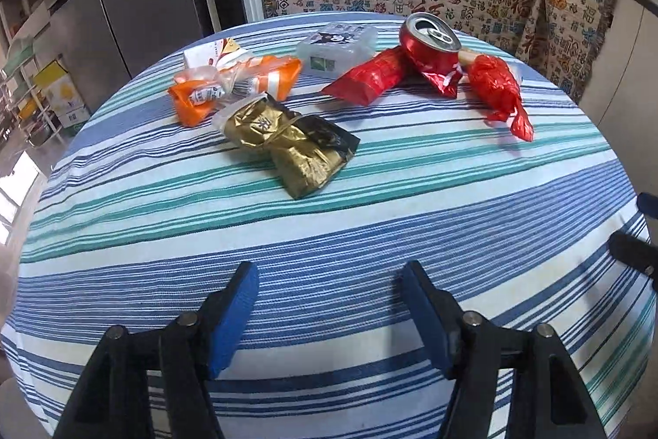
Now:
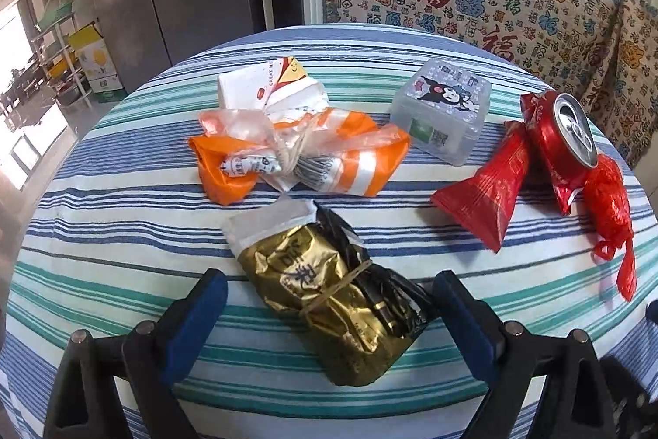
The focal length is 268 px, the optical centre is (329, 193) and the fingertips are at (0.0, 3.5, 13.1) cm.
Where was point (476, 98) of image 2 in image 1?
[358, 36]
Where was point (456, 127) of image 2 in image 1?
[339, 53]
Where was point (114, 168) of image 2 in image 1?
[111, 135]
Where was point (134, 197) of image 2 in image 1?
[130, 142]
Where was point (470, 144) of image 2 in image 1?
[351, 62]
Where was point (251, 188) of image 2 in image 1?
[208, 113]
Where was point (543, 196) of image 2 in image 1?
[427, 90]
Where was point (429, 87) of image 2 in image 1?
[321, 36]
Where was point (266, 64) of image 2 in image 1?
[212, 43]
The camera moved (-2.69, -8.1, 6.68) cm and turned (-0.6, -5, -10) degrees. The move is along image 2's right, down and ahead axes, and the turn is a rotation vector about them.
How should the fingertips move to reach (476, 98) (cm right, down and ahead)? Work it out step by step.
Same point in image 1: (358, 36)
Lens distortion: too large to triangulate
Estimated depth ~ 15.6 cm
Right of the camera ~ 10.2 cm
Down from the camera ~ -6.6 cm
Offset = (right, down, depth) - fingertips = (10.2, -6.6, 15.6) - (0.0, 3.5, 13.1) = (10.2, -10.1, 2.5) cm
Between the fingers? no
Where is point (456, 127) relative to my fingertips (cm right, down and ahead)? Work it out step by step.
Same point in image 1: (339, 53)
Lens distortion: too large to triangulate
Estimated depth ~ 14.1 cm
Right of the camera ~ 7.5 cm
Down from the camera ~ -3.9 cm
Offset = (right, down, depth) - fingertips = (7.5, -3.9, 14.1) - (0.0, 3.5, 13.1) = (7.5, -7.4, 1.0) cm
Between the fingers? no
